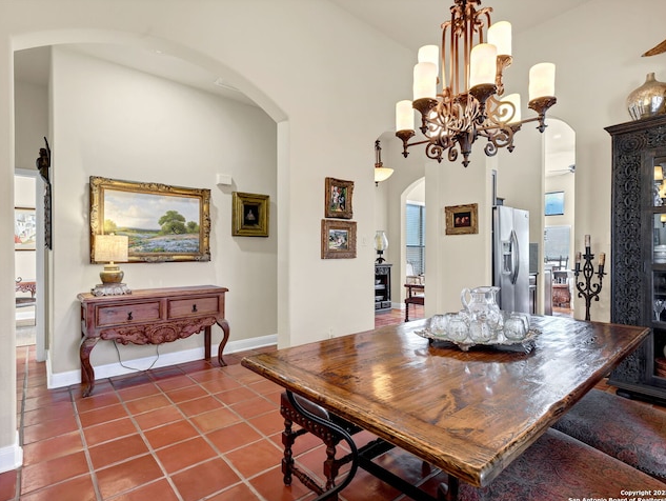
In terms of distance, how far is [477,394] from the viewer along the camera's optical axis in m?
1.17

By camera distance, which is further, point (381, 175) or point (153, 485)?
point (381, 175)

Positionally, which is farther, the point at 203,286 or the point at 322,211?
the point at 203,286

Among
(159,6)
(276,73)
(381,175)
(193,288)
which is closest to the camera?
(159,6)

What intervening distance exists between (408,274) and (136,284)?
553cm

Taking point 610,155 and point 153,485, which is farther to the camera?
point 610,155

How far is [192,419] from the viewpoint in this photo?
103 inches

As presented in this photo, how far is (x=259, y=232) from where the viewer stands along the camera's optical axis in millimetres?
4490

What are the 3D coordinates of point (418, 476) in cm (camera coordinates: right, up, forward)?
(45, -118, 193)

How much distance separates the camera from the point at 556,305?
790cm

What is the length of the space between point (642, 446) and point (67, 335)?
3995 mm

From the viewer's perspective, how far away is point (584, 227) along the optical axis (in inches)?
135

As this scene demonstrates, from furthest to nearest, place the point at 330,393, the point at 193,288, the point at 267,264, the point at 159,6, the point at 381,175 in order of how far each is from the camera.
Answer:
the point at 381,175, the point at 267,264, the point at 193,288, the point at 159,6, the point at 330,393

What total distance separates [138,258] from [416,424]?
344 centimetres

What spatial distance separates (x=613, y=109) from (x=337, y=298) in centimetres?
296

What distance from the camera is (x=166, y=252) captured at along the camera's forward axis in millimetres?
3823

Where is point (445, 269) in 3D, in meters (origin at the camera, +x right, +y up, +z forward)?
(1.33, -0.23, 4.34)

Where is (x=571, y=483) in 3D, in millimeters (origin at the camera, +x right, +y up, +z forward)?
(741, -723, 1139)

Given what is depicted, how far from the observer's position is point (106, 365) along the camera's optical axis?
3484mm

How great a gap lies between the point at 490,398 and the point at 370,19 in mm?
3663

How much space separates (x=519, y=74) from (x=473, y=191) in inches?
50.7

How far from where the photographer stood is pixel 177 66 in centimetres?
356

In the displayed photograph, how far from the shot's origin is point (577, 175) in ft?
11.3
